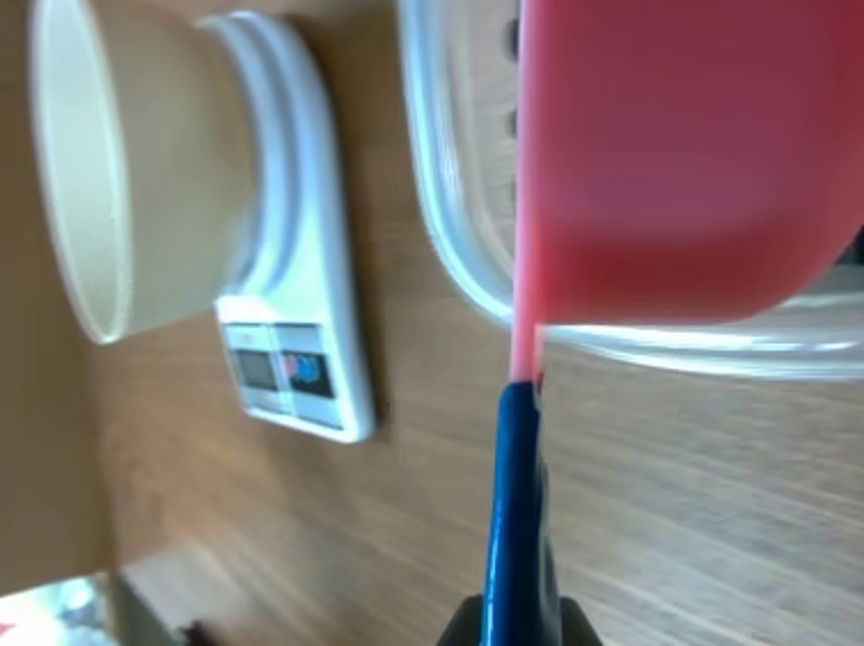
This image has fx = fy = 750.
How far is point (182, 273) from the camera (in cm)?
32.7
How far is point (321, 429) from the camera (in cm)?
39.0
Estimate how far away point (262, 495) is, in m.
0.54
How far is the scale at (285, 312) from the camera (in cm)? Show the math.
True span: about 21.1 cm
Opposite edges: (246, 13), (304, 428)
Apparent span = sqrt((304 - 246)^2 + (428 - 13)^2) = 419 px
Depth = focal length * true span / apparent span = 750 * 21.1 / 419 = 37.8 cm
